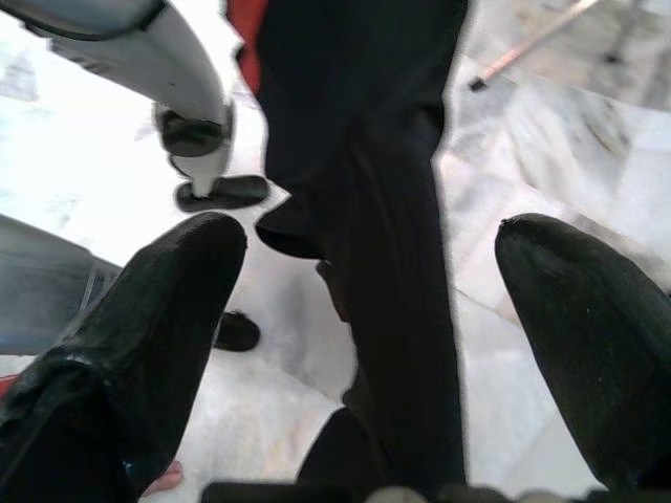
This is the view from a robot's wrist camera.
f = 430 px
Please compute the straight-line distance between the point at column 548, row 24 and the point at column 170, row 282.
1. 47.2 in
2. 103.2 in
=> 1.
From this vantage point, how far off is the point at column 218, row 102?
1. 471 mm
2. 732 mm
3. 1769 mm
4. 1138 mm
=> 1.
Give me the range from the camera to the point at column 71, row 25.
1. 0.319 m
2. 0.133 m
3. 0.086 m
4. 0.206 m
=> 1.
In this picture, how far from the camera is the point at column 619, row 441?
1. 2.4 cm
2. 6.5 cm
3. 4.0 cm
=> 2.
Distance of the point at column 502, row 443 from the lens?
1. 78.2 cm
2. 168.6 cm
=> 1.
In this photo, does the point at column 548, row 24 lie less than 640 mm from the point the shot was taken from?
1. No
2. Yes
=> 1.
